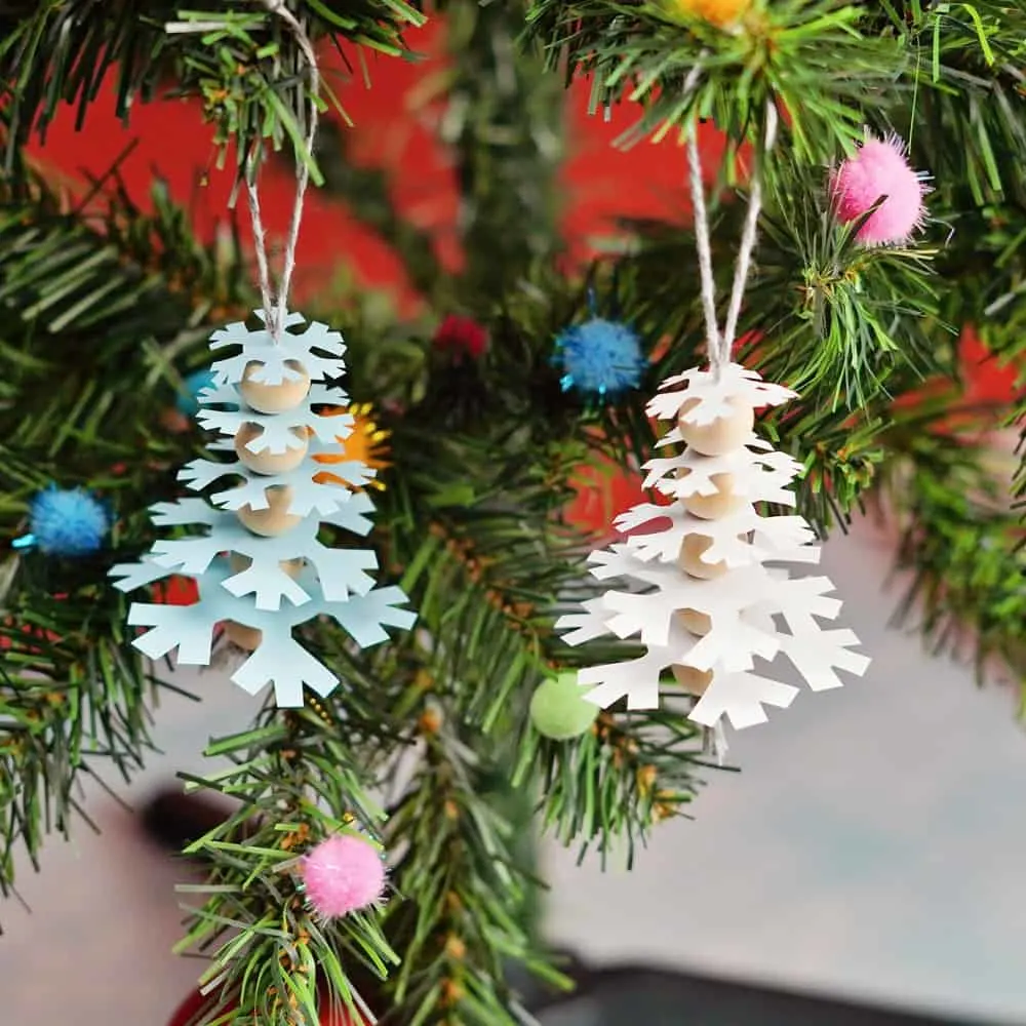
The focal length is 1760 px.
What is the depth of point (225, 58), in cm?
33.8
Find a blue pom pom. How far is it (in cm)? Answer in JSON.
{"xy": [600, 357], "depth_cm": 43.0}
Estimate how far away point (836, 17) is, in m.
0.33
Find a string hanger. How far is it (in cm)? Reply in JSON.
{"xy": [705, 245], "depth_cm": 34.4}
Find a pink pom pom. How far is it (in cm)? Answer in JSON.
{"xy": [877, 184], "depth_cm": 36.8}
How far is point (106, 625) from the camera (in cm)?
42.3
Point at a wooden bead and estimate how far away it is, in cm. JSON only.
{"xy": [718, 429], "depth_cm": 35.4}
